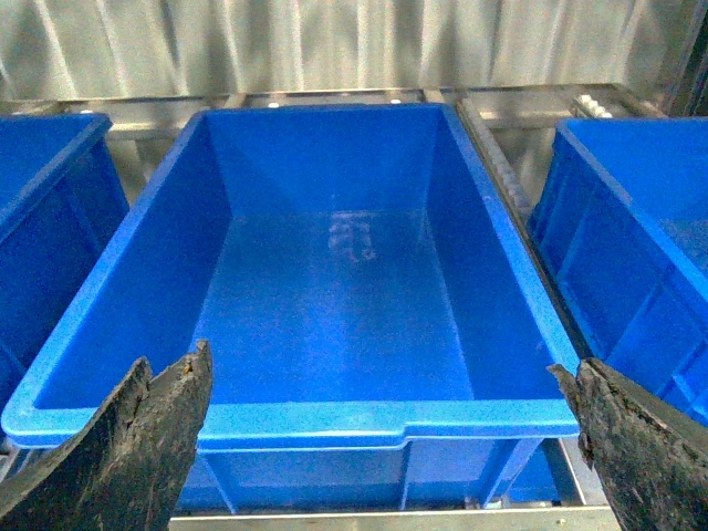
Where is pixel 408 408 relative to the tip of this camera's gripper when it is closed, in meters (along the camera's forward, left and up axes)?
(0.156, -0.024, -0.058)

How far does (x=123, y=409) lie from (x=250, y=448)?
192 millimetres

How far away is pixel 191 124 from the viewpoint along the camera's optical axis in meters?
0.595

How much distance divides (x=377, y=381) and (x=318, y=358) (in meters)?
0.074

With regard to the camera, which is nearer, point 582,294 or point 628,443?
point 628,443

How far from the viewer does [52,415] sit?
257 mm

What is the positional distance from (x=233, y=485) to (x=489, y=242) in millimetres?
306

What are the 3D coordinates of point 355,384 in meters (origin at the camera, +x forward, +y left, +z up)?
(0.478, -0.001, -0.123)

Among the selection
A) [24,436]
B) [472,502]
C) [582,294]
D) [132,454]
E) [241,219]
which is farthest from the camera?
[241,219]

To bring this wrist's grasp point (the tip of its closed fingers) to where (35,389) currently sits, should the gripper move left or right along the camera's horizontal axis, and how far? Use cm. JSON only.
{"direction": "left", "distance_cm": 20.5}

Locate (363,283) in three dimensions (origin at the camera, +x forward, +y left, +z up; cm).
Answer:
(60.0, -1.2, -1.7)

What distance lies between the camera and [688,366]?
34.6 centimetres

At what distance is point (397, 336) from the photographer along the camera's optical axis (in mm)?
528

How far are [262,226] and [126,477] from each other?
2.143 ft

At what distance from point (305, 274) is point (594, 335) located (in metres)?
0.363

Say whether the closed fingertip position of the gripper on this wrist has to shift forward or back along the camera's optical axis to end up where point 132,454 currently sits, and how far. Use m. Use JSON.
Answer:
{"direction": "back", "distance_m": 0.028}

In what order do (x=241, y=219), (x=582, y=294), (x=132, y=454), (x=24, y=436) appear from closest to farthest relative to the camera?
(x=132, y=454), (x=24, y=436), (x=582, y=294), (x=241, y=219)

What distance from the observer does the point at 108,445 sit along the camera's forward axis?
0.070 m

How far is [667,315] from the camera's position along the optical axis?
36.5 centimetres

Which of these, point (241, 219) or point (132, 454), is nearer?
point (132, 454)

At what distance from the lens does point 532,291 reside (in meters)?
0.341

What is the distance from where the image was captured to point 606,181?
450mm

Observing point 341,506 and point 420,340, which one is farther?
point 420,340

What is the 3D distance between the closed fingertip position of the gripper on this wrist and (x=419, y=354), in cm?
41.8

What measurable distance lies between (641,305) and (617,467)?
372 millimetres

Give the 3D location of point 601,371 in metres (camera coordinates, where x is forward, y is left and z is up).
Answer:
(0.090, -0.051, -0.021)

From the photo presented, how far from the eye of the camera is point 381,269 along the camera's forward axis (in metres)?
0.625
